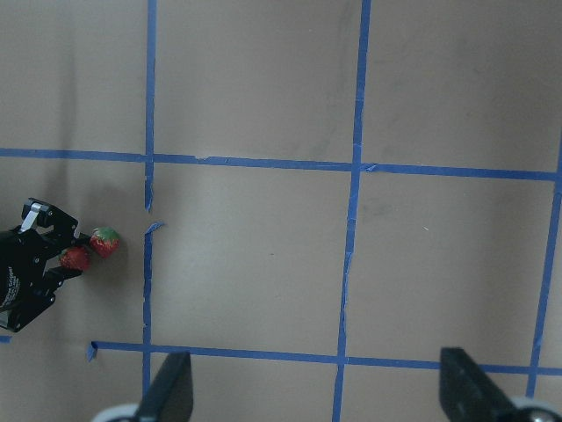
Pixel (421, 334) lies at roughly 498 mm from the camera.
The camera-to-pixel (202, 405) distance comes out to 520 mm.
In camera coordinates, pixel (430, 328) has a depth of 497 mm.
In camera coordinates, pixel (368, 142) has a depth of 470 mm.
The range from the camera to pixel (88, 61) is 469 mm.
